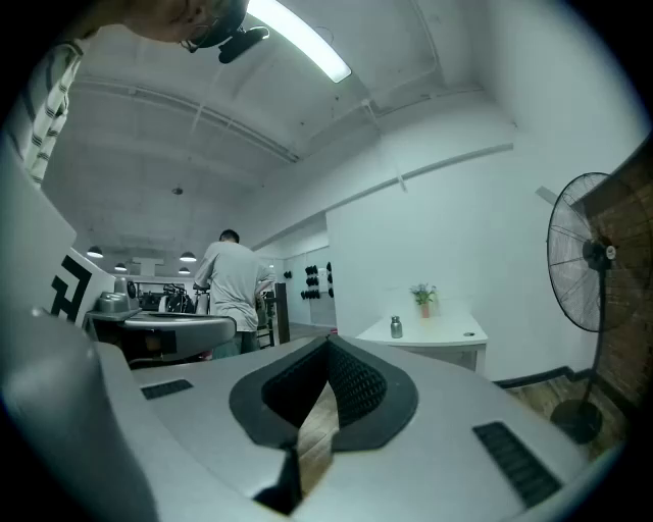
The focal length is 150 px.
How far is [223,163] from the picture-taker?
94.14 inches

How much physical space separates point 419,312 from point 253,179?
3.893m

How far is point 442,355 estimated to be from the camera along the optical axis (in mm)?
654

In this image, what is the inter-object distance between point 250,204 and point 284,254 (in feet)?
7.911

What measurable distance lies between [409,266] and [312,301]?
3652 mm

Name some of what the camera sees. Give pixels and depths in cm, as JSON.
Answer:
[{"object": "bottle", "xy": [395, 326], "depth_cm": 89.6}]

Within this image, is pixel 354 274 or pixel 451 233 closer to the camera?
pixel 451 233

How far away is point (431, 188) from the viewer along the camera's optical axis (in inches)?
49.21

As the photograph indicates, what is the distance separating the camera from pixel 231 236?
1327 millimetres

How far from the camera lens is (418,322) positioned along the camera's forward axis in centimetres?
109.1

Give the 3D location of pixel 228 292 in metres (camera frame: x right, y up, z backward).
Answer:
(-0.753, -0.243, -1.042)

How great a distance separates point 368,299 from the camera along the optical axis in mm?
1577

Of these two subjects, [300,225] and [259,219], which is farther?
[259,219]

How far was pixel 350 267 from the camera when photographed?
175.2 centimetres

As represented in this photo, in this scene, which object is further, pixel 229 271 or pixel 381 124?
pixel 381 124

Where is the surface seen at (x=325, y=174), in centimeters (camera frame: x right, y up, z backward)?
(-1.5, 123.5, -205.7)

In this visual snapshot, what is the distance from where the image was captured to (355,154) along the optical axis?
69.52 inches

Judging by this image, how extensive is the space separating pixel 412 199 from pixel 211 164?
137.52 inches
